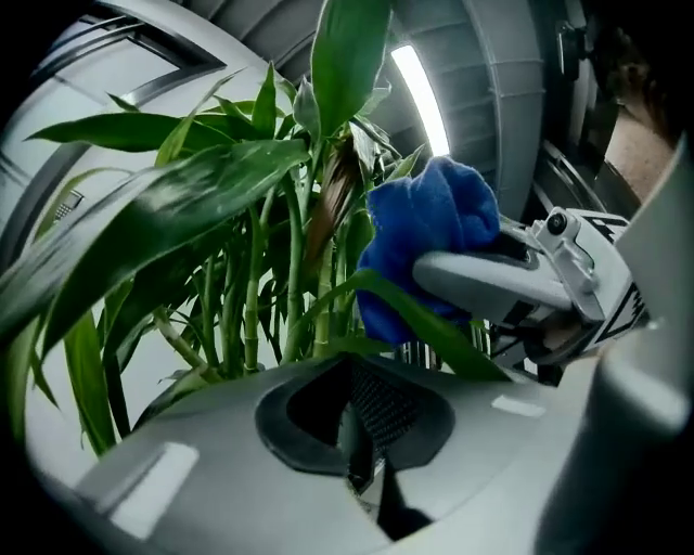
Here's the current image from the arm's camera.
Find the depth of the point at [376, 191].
Roughly 0.092 m.
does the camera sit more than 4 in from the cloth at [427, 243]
no
